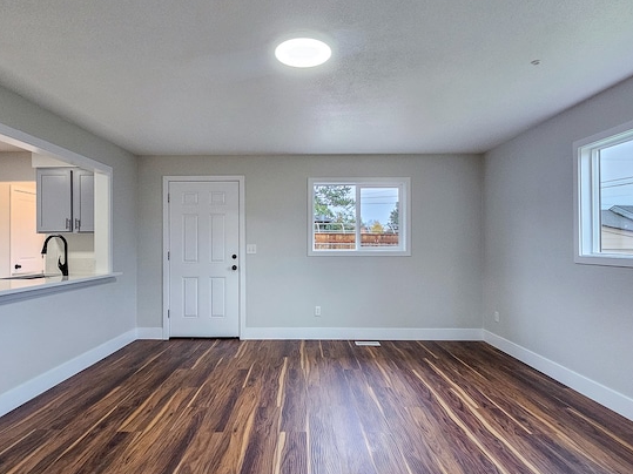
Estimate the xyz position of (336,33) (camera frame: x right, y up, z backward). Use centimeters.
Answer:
(11, 112, -198)

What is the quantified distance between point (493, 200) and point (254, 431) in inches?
149

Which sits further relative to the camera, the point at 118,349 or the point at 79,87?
the point at 118,349

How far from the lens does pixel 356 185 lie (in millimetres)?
4773

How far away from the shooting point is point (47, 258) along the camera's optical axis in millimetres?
4298

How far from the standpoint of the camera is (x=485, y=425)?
251cm

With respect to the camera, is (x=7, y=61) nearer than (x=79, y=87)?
Yes

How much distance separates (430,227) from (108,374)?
399cm

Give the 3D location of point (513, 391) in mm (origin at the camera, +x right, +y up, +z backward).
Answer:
(1657, -1304, -3096)

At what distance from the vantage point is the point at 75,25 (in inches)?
71.7

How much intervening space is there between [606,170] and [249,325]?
13.1 feet

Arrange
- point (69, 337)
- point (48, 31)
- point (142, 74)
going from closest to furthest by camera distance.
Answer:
1. point (48, 31)
2. point (142, 74)
3. point (69, 337)

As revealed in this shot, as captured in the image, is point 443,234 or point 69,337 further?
point 443,234

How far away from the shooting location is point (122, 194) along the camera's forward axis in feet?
14.0

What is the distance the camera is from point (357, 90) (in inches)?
107

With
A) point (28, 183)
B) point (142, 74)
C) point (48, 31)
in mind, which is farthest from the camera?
point (28, 183)

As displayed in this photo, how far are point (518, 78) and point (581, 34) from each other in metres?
0.52

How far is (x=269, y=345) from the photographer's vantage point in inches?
173

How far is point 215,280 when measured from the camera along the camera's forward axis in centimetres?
466

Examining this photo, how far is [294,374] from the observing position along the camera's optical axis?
11.2 feet

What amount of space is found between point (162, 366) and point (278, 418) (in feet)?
5.47

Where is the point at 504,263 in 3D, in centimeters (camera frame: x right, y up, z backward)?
(219, -31, -429)

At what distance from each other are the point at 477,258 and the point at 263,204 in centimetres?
287
